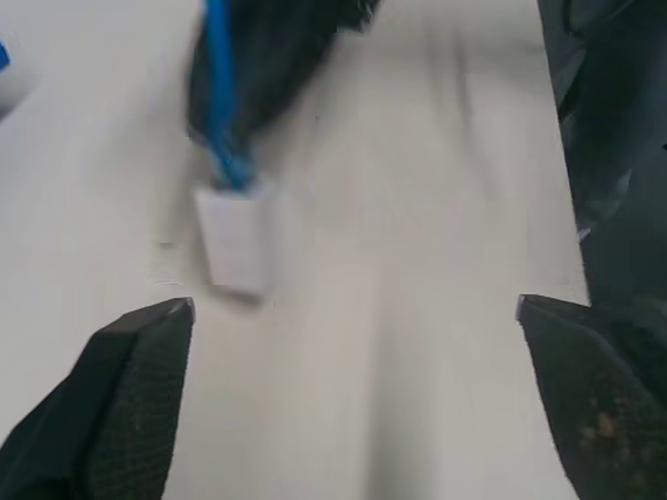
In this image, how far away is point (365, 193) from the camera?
0.757 ft

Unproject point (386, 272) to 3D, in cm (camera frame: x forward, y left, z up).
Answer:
(20.3, -2.0, -0.9)

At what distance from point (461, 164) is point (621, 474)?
0.198 m

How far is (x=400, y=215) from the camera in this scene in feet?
0.736

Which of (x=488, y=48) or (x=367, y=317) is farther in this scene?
(x=488, y=48)

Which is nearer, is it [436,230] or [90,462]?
[90,462]

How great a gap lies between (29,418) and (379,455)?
0.384ft

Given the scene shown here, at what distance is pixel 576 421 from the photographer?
8.1 cm

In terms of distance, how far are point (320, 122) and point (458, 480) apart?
0.574 feet

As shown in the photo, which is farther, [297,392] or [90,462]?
[297,392]

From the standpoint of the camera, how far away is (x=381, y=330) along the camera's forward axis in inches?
7.32

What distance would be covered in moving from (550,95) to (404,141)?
10.6 cm

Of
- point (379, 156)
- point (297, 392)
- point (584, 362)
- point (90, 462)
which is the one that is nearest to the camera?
point (90, 462)

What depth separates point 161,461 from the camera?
0.259ft

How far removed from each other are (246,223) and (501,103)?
0.624ft

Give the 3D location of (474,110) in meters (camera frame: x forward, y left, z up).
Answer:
(0.284, -0.076, 0.075)

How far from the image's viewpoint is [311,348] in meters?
0.176

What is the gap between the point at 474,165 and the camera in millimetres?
253

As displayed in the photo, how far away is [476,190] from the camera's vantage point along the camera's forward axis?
242mm

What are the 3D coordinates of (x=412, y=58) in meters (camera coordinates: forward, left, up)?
(0.310, -0.046, 0.113)

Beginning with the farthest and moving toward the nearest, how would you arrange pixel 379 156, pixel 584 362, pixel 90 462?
pixel 379 156
pixel 584 362
pixel 90 462

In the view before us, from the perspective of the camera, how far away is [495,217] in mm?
233

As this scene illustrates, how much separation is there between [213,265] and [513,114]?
19.3 cm
